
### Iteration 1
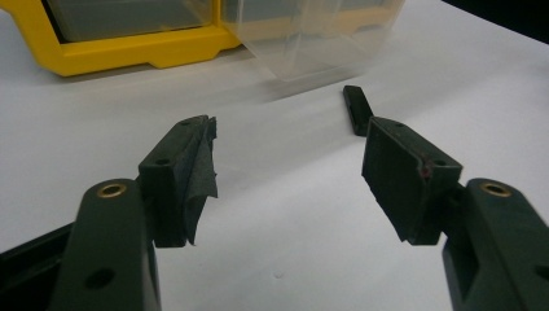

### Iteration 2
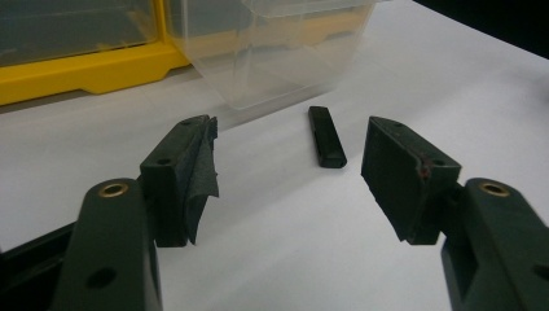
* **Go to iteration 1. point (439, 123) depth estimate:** 9.7 inches
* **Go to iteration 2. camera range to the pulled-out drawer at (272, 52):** 6.6 inches
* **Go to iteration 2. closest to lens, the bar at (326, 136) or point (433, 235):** point (433, 235)
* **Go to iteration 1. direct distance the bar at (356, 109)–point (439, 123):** 3.2 inches
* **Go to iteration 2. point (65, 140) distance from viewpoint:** 6.9 inches
